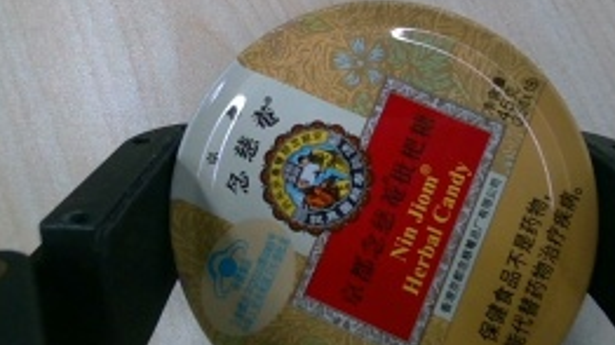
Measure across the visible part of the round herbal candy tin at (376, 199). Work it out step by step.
Physical size: about 5.9 cm
Edges: (172, 199), (595, 199)
Size in pixels = 595 - 172 = 423 px
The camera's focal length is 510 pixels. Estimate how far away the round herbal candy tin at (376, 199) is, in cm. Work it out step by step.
Depth = focal length * physical size / size in pixels = 510 * 5.9 / 423 = 7.1 cm
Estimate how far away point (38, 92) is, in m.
0.112
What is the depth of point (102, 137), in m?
0.110
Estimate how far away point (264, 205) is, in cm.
7.1
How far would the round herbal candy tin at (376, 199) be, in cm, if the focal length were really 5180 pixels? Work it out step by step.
Depth = focal length * physical size / size in pixels = 5180 * 5.9 / 423 = 72.3 cm
